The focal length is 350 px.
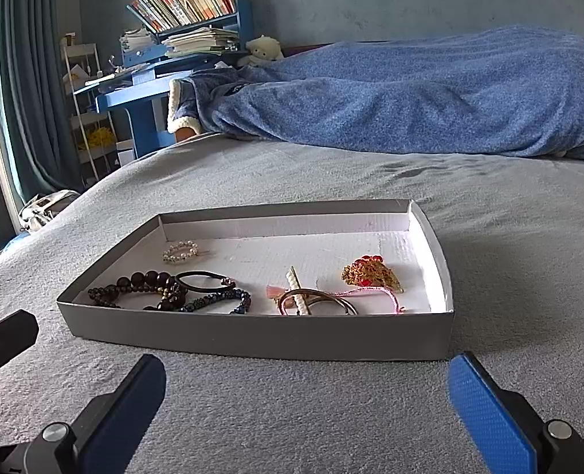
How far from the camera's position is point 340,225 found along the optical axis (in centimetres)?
36.2

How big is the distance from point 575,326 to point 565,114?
0.70 meters

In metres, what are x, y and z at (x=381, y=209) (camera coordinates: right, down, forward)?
(0.091, -0.029, 0.350)

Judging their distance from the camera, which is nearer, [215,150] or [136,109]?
[215,150]

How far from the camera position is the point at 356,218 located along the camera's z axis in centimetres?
35.8

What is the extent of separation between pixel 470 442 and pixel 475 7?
1.79 m

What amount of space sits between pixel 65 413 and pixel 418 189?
0.49m

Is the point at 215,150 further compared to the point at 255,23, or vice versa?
the point at 255,23

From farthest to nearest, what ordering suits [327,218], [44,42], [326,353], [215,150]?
[44,42]
[215,150]
[327,218]
[326,353]

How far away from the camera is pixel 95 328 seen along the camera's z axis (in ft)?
0.76

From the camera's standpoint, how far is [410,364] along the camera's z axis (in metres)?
0.19

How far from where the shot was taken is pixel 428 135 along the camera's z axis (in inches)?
31.58

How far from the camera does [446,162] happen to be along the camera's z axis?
2.128 ft

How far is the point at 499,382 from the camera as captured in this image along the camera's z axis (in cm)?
16.4

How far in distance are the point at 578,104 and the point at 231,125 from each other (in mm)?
935

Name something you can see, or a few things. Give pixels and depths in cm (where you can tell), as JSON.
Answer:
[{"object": "shallow grey cardboard tray", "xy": [262, 337], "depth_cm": 20.2}, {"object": "grey bed cover", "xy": [565, 286], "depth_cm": 23.3}, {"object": "gold-and-red brooch", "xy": [372, 273], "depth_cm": 26.5}, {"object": "rumpled blue blanket", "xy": [422, 92], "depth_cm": 81.4}, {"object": "pearl ring clip", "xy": [180, 252]}]

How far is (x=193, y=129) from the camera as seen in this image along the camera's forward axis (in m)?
1.01

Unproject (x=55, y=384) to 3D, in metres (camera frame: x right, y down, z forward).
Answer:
(-0.172, 0.102, 0.195)
